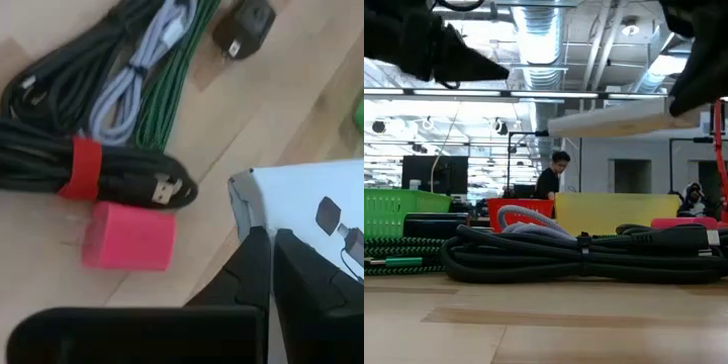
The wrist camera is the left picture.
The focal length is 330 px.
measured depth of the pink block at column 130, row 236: 17.4 cm
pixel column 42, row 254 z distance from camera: 18.5 cm
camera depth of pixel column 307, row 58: 31.5 cm
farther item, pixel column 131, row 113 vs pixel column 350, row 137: pixel column 350, row 137
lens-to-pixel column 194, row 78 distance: 24.3 cm
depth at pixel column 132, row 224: 17.6 cm
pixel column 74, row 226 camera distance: 19.4 cm
